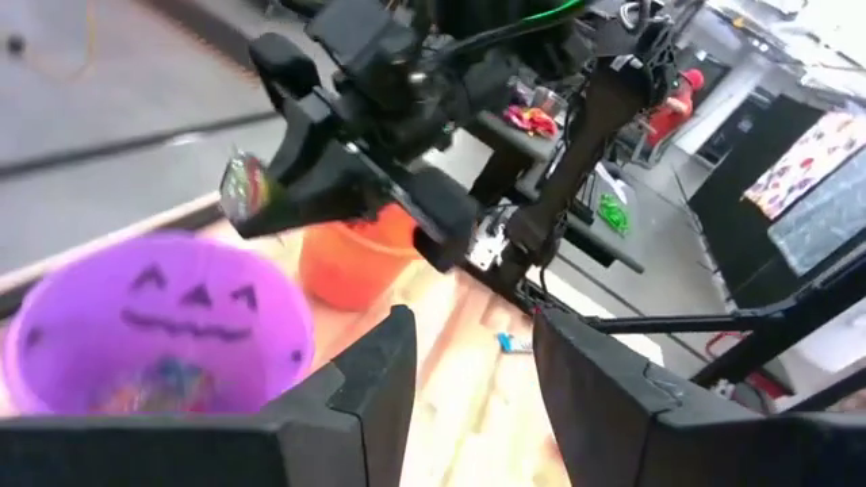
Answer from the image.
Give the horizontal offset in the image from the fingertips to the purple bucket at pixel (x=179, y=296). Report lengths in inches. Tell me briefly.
Approximately 9.2 inches left.
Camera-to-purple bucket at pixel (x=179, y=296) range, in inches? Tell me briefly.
Around 14.8 inches.
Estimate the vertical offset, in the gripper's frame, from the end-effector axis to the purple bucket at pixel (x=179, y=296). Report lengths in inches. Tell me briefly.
Move the gripper 4.4 inches down.
